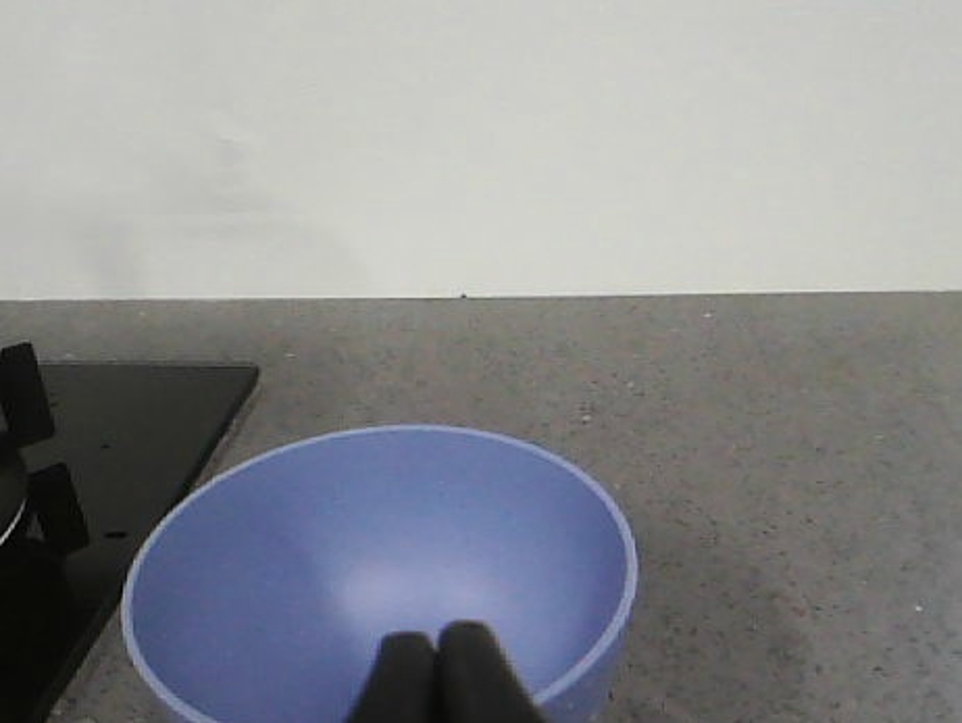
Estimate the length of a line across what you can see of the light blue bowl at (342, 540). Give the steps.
Physical span ≈ 14.1 cm
Opposite edges: (132, 659), (634, 548)
Span in pixels = √((634 − 132)² + (659 − 548)²) = 514 px
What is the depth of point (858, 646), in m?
0.36
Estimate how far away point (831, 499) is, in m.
0.43
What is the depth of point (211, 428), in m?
0.51
